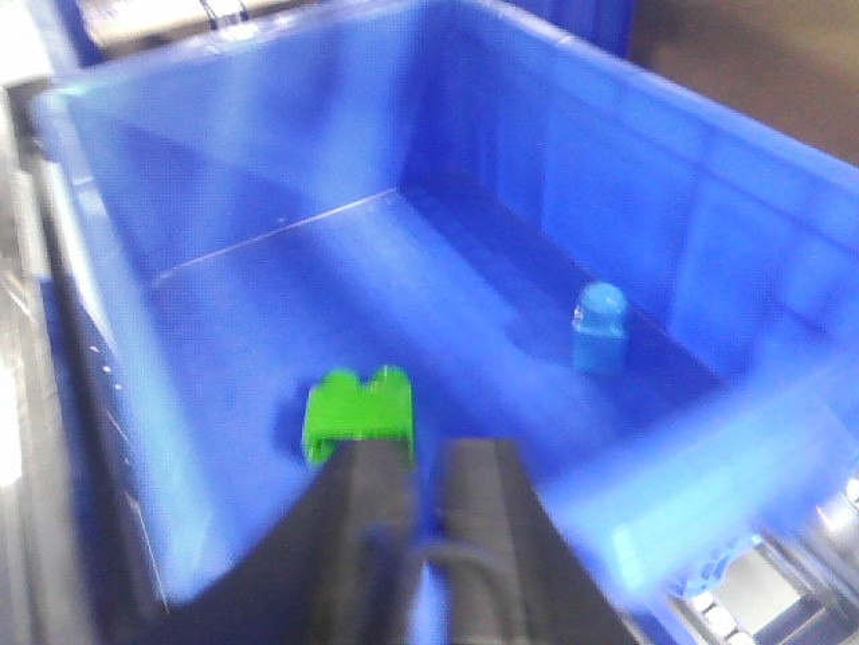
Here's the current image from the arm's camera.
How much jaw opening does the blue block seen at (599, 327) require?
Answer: 3 centimetres.
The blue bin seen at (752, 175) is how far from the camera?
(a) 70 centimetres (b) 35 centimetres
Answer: b
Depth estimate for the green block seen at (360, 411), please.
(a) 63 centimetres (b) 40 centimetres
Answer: b
